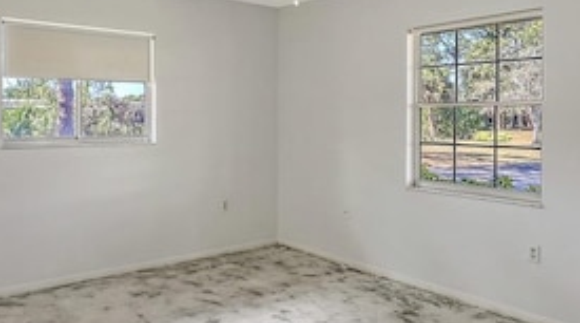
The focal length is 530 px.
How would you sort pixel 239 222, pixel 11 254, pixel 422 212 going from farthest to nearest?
1. pixel 239 222
2. pixel 422 212
3. pixel 11 254

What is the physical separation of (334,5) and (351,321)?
9.05ft

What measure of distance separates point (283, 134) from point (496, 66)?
2111 mm

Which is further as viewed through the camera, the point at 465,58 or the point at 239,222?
the point at 239,222

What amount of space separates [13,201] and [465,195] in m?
3.36

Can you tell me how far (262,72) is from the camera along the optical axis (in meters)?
5.40

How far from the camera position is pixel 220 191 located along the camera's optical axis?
5.13 metres

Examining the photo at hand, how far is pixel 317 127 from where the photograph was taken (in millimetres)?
5181

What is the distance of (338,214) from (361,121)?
89 centimetres

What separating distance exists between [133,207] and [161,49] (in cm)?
141

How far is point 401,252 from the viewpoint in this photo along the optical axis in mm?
4648

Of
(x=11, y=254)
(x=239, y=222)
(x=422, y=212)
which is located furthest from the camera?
(x=239, y=222)

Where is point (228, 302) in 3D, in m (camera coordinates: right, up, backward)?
(-0.48, -1.00, -3.90)

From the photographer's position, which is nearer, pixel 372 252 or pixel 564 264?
pixel 564 264

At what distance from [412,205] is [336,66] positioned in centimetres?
139

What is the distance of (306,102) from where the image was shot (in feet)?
17.2

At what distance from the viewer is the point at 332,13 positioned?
495 cm

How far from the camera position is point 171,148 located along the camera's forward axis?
469cm

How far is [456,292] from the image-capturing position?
14.2 ft

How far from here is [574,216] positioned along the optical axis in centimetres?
377

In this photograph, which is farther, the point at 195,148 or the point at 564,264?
the point at 195,148

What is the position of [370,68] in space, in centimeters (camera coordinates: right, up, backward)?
(63, 81, -471)

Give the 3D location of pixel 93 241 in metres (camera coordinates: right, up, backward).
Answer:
(-1.63, -0.65, -4.17)
